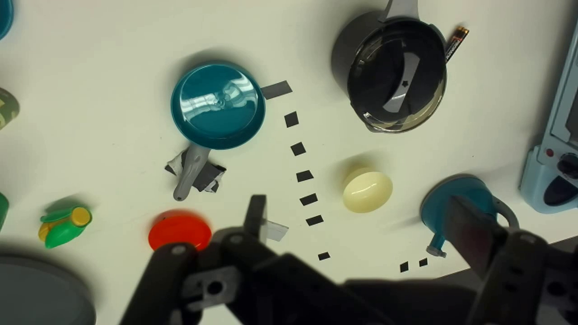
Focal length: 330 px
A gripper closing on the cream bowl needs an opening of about 8 cm.
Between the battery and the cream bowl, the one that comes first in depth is the battery.
